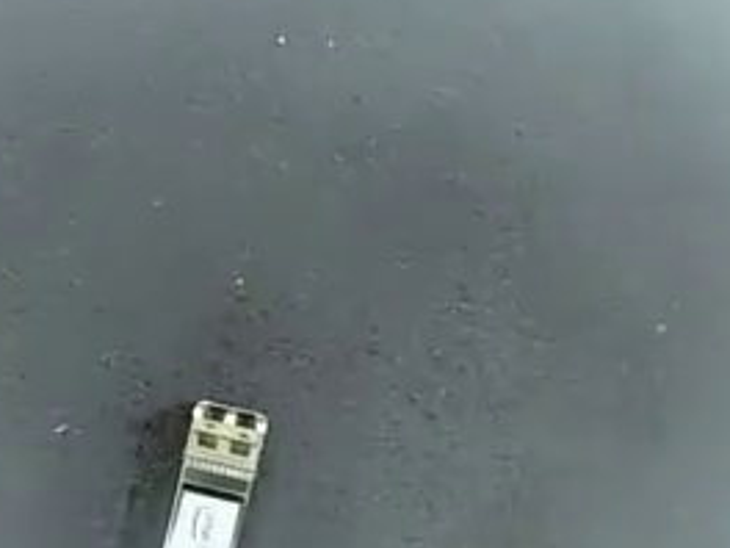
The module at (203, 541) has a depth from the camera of 101 mm.
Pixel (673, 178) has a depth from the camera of 151 mm.
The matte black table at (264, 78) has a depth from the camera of 130 mm.
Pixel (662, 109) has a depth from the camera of 156 mm.
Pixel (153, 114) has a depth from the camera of 123 mm.
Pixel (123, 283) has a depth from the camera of 114 mm.
